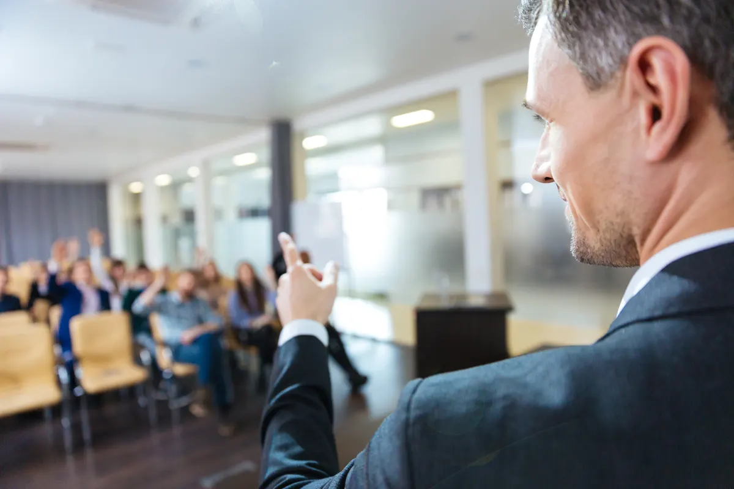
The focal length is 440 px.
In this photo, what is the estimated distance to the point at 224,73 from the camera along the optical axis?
10.2 ft

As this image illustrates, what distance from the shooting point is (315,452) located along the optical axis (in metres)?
0.46

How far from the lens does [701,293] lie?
0.27 m

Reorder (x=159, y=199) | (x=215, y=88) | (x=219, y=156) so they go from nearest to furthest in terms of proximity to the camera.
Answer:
(x=215, y=88) → (x=219, y=156) → (x=159, y=199)

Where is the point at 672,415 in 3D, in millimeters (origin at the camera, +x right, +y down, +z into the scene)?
(178, 99, 258)

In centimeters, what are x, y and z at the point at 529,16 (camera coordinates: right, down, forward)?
(16, -23, 44)

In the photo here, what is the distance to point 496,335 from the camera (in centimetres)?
257

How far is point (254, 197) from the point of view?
14.9ft

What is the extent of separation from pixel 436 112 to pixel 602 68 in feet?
12.0

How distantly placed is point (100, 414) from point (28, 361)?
714 millimetres

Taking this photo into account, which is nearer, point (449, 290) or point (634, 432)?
point (634, 432)

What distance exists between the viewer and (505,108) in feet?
10.8

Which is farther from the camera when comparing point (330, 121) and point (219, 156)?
point (219, 156)

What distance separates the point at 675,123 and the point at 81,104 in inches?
190

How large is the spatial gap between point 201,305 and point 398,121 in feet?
7.35

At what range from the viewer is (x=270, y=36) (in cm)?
91

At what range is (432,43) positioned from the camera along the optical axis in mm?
2988

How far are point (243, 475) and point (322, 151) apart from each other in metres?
2.45

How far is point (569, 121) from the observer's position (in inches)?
13.6

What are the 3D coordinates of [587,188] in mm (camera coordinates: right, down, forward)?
(168, -43, 338)

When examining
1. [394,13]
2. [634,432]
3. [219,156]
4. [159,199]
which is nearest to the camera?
[634,432]

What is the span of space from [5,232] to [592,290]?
6.27 m

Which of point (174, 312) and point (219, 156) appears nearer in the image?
point (174, 312)
